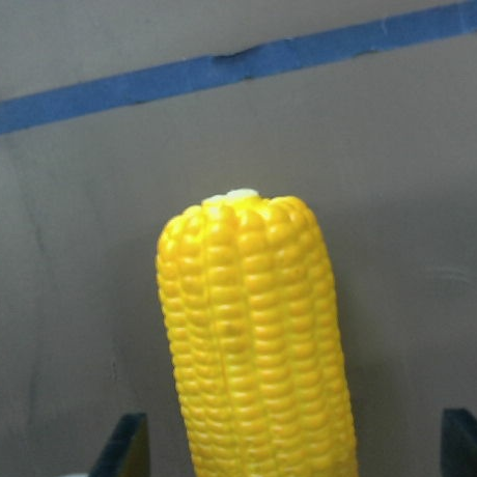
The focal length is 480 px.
On the wrist cam picture, the corn at (245, 277) is away from where the fingers aim, vertically, by 5 centimeters up.
The corn at (245, 277) has a depth from the camera of 12 centimeters.
The corn at (245, 277) is positioned to the gripper's left.
